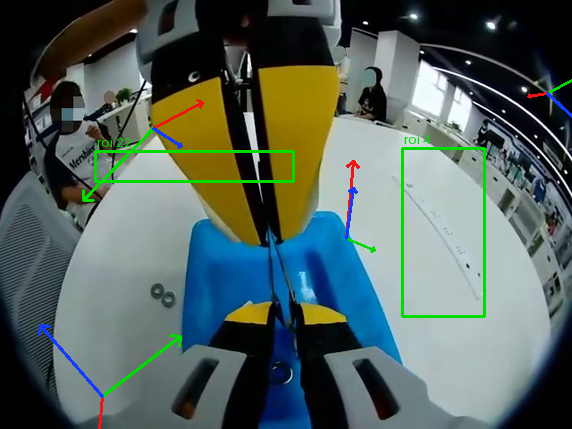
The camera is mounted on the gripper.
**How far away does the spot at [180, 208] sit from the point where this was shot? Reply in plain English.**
Around 22.2 centimeters.

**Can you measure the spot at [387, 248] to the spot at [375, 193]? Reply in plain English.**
Around 11.8 centimeters, point to point.

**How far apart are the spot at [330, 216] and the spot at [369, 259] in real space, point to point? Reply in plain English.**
My estimate is 8.0 centimeters.

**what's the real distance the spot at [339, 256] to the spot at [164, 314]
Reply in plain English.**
Somewhere around 16.4 centimeters.

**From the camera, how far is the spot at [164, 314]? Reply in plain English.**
Roughly 12.6 centimeters.

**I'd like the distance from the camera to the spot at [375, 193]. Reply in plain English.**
Close to 29.1 centimeters.

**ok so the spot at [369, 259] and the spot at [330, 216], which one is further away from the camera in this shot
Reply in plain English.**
The spot at [369, 259] is the farther one.

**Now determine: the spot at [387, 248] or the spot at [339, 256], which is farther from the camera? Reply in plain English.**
My answer is the spot at [387, 248].

